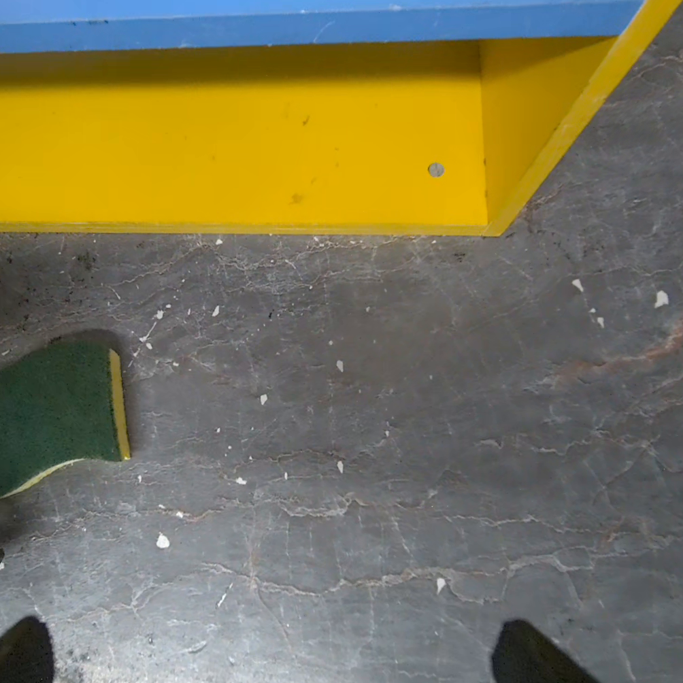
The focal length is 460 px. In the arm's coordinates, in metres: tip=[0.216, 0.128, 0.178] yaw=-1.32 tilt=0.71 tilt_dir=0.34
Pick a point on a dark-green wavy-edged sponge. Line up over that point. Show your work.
Dark-green wavy-edged sponge: pixel (34, 418)
Where the gripper would land: (304, 553)
Offset right in the image ≈ -0.152 m
Offset up in the image ≈ 0.067 m
Image right, in the arm's axes = (cos(yaw), sin(yaw)) = (cos(-1.32), sin(-1.32)) = (0.248, -0.969)
Image up, in the arm's axes = (-sin(yaw), cos(yaw)) = (0.969, 0.248)
Move = offset right × image right + offset up × image up = -0.152 × (0.248, -0.969) + 0.067 × (0.969, 0.248) = (0.027, 0.164) m
Target = tip + move = (0.216, 0.128) + (0.027, 0.164) = (0.243, 0.292) m
Length of the move = √(0.027² + 0.164²) = 0.166 m
Lined up already (within 0.02 m)? 0.166 ≥ 0.02, so no
